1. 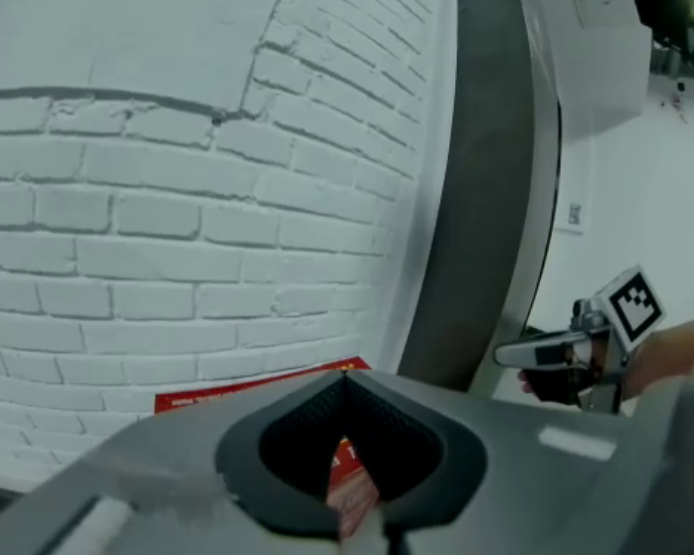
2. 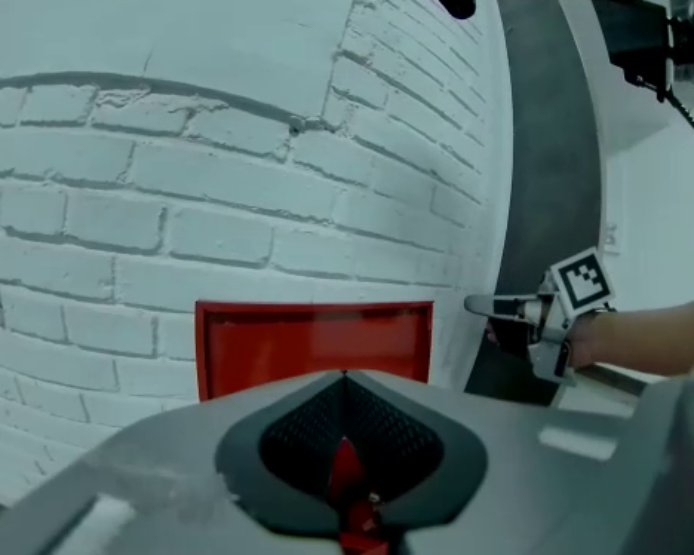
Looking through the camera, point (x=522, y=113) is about 0.38 meters away.
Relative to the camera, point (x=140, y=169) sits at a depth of 0.16 meters.
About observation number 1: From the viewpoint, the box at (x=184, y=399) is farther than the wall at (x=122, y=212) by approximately 0.10 meters.
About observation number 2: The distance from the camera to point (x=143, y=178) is 0.16 meters.
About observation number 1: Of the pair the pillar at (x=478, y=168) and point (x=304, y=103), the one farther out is the pillar at (x=478, y=168).
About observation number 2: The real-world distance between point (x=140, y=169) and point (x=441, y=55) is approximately 0.54 meters.
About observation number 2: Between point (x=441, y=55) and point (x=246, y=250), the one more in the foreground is point (x=246, y=250).
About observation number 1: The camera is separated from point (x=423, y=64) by 0.38 meters.
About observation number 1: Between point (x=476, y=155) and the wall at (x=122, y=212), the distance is 0.64 meters.
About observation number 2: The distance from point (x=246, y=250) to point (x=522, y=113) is 0.66 meters.
